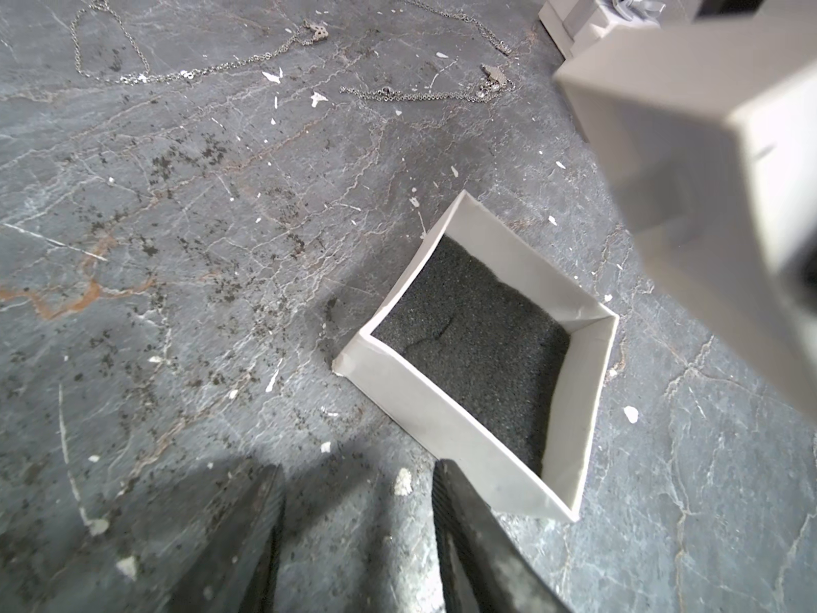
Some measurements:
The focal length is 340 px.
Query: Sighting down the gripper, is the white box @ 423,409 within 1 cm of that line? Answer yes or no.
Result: no
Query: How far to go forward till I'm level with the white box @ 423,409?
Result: 1.3 cm
